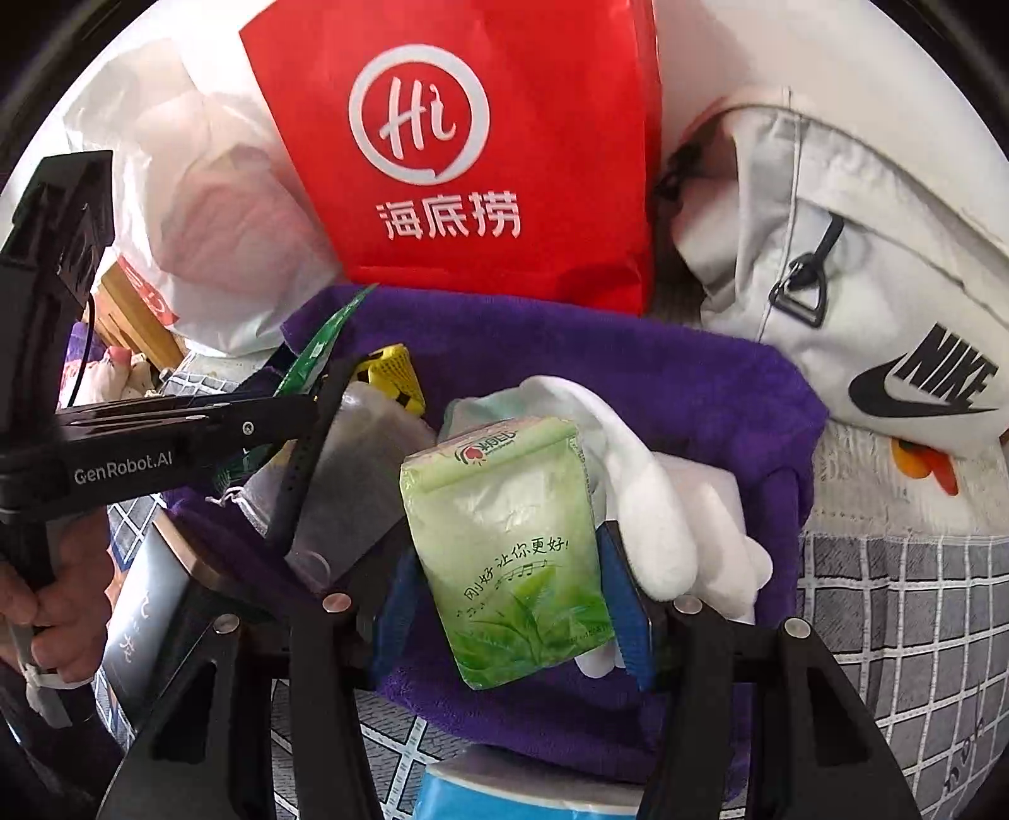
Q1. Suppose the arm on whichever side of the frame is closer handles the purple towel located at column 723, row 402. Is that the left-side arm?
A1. no

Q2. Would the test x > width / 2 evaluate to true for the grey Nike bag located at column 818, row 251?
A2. yes

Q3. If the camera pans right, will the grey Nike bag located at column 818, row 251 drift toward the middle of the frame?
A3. yes

